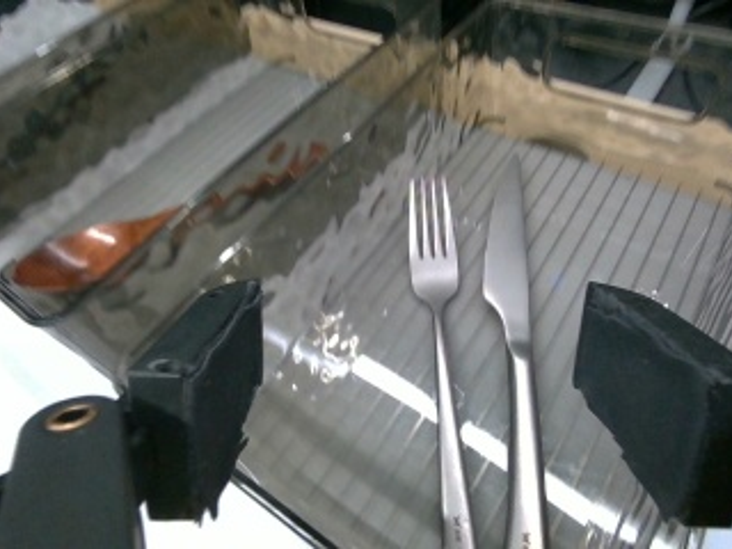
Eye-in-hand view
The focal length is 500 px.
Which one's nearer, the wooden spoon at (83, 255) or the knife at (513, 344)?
The knife.
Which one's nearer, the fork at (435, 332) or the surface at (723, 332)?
The surface at (723, 332).
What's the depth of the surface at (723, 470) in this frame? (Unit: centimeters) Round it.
7cm.
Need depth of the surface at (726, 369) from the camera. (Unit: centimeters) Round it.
7cm.
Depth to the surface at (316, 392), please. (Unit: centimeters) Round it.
22cm.
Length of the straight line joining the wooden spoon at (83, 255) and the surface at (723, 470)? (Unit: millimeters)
284mm.
